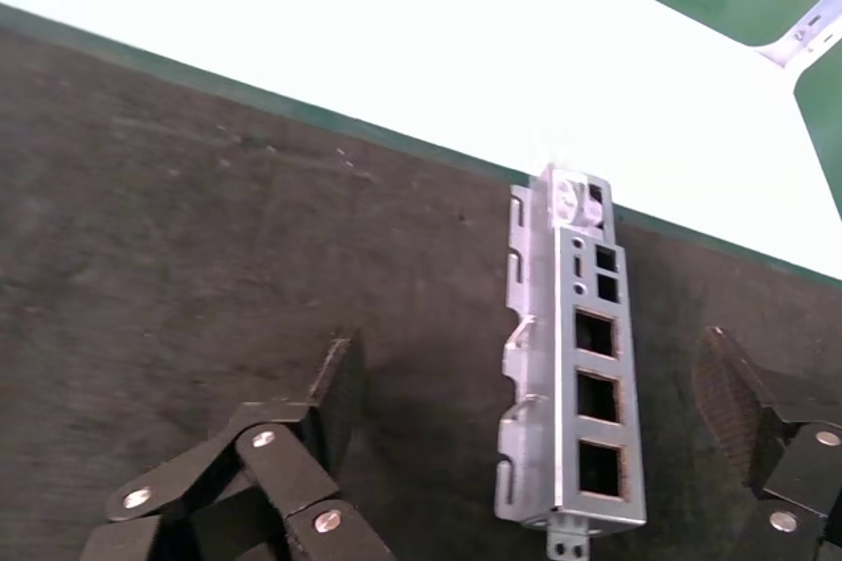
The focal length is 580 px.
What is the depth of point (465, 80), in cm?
38.6
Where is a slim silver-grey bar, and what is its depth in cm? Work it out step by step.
Location: (572, 364)
Edge pixels: (502, 365), (634, 365)
Apparent size = 634 - 502 = 132 px
Actual size ≈ 4.1 cm
Distance from the camera = focal length · actual size / apparent size = 580 · 4.1 / 132 = 18.0 cm
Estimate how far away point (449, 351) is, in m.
0.179
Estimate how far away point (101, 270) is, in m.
0.146
